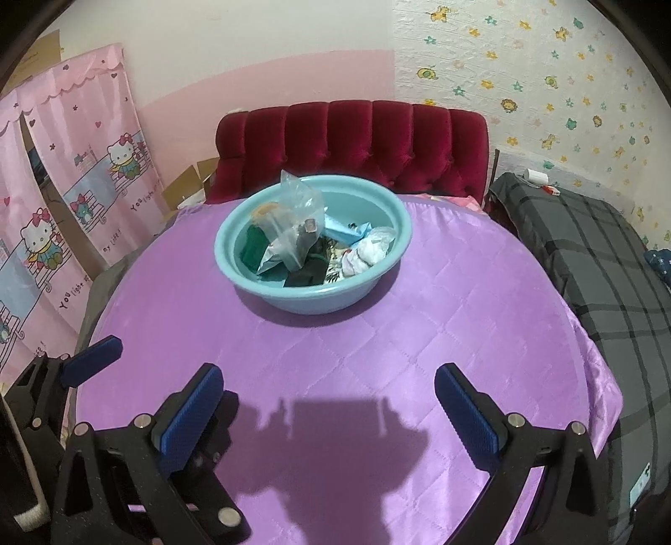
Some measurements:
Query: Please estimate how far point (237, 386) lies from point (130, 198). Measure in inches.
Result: 53.4 in or so.
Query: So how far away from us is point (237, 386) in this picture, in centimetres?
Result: Somewhere near 28.8 cm.
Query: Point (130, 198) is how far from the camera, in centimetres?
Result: It's about 101.4 cm away.
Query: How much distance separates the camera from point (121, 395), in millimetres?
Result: About 268 mm.
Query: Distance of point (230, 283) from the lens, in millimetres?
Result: Around 398 mm.
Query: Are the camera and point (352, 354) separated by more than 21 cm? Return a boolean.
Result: true
